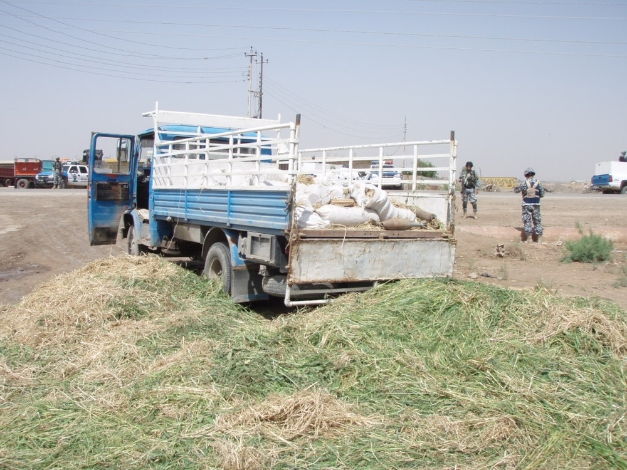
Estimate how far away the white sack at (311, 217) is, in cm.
609.0
